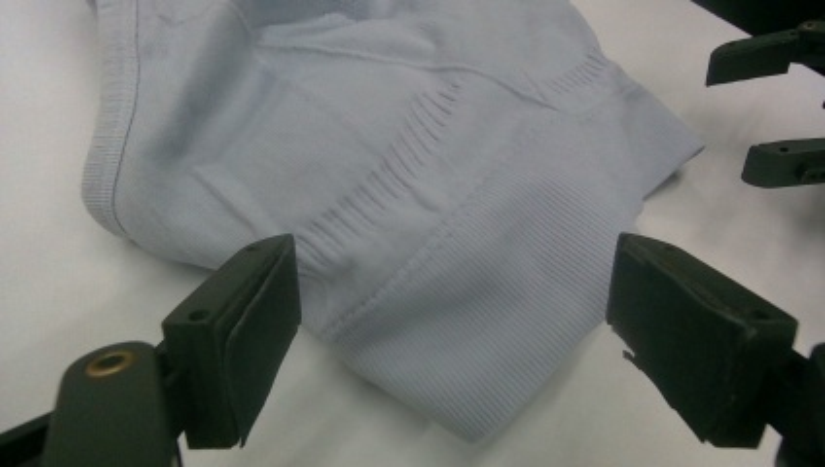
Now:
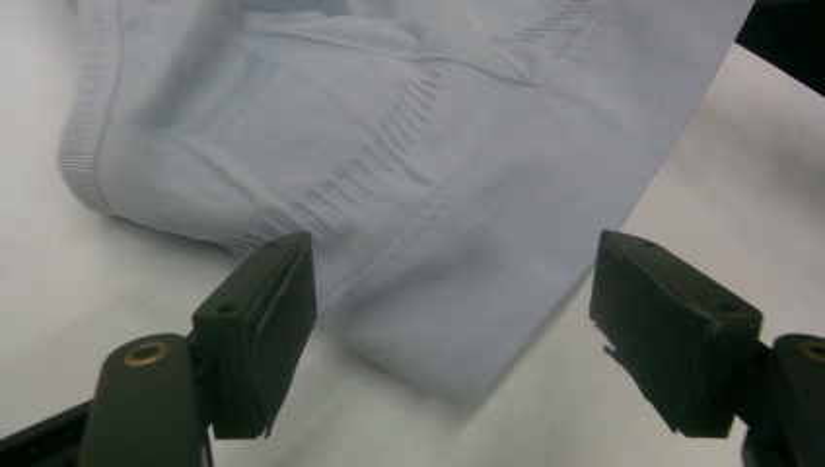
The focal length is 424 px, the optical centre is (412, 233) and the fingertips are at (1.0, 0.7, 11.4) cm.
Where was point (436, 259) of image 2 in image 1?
[446, 291]
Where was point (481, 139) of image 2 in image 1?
[497, 159]
